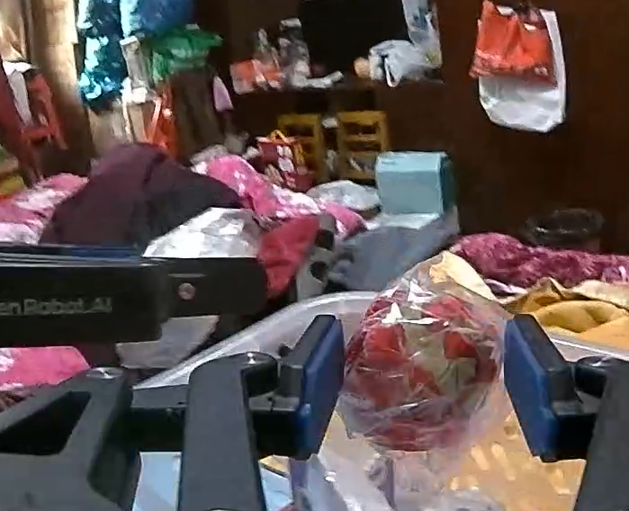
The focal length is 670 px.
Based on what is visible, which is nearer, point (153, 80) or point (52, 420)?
point (52, 420)

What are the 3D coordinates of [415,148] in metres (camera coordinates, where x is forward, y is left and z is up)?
(2.715, -0.410, 0.436)

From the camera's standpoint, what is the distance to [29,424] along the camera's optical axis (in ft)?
0.275

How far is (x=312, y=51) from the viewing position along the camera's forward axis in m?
3.174

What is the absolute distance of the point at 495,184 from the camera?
8.293ft

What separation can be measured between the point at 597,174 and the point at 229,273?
231.9cm

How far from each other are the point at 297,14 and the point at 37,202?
179.7 centimetres

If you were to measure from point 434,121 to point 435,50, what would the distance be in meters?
0.299

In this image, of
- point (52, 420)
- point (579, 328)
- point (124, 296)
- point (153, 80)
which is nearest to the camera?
point (52, 420)

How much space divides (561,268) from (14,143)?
2767mm

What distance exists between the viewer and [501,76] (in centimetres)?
231.2

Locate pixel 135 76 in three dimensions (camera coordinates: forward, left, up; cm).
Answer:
(313.1, 89.3, 84.6)

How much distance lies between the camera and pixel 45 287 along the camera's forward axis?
151 mm

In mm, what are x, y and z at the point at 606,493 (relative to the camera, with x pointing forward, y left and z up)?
(65, -30, -27)

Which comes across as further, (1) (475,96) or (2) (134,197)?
(1) (475,96)

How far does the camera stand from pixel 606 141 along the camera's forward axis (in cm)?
218.7

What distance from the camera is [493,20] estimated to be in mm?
2255

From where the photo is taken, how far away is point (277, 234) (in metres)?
1.197

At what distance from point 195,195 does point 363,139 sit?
1.710 metres

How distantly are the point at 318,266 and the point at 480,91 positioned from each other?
146.5 cm

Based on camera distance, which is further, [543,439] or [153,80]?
[153,80]

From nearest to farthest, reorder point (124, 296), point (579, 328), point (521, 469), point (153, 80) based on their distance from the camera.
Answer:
point (124, 296), point (521, 469), point (579, 328), point (153, 80)

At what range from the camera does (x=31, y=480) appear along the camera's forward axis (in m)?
0.067
